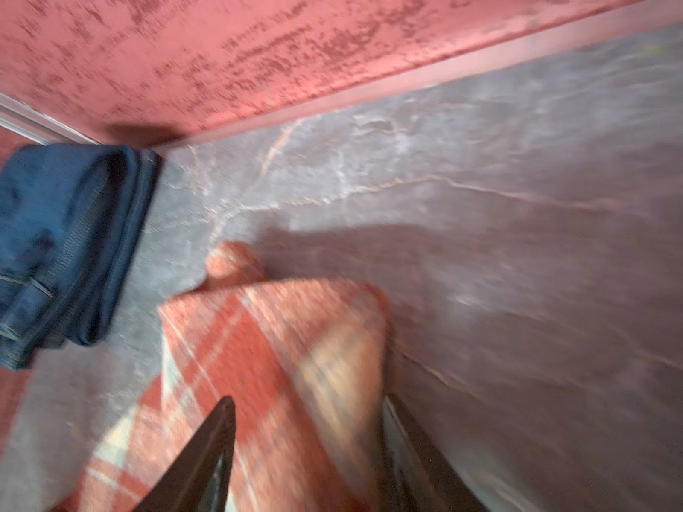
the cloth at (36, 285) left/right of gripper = Left
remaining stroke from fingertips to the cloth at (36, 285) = 17.3 cm
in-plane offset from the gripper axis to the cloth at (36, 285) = 25.3 cm left / 6.6 cm down
